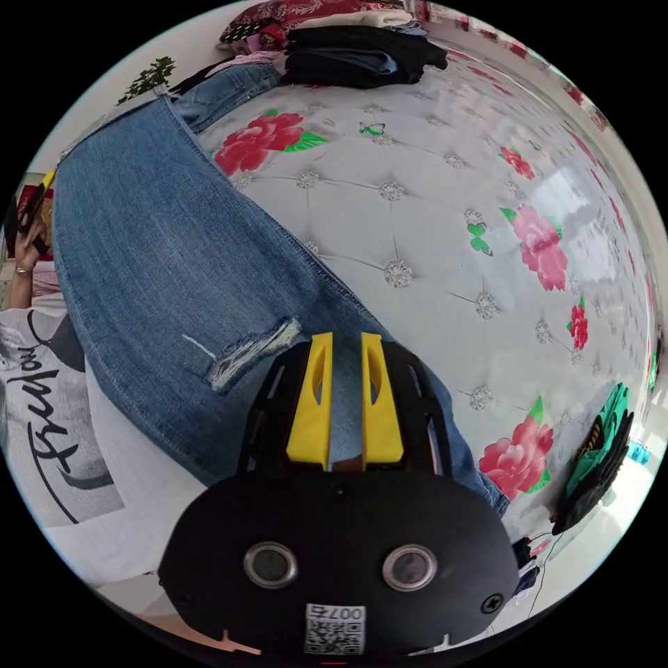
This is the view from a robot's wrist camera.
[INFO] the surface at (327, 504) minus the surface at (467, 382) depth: -0.177 m
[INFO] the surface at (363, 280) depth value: 0.229 m
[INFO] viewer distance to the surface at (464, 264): 0.209 m
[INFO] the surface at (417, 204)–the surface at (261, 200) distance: 0.226 m
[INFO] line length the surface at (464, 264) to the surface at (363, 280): 0.137 m
